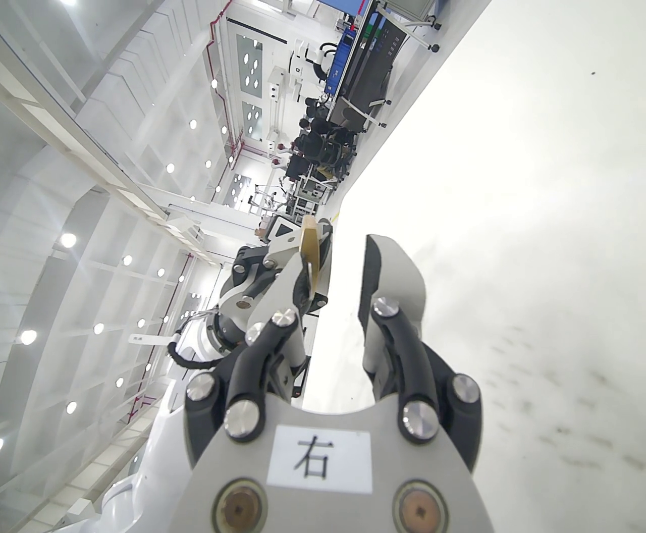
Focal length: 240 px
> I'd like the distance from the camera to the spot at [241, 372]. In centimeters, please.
~6.7 cm
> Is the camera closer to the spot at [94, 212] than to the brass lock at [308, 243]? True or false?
false
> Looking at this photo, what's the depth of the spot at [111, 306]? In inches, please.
~159.8 in
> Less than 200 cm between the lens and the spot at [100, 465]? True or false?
false
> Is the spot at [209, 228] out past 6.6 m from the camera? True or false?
false
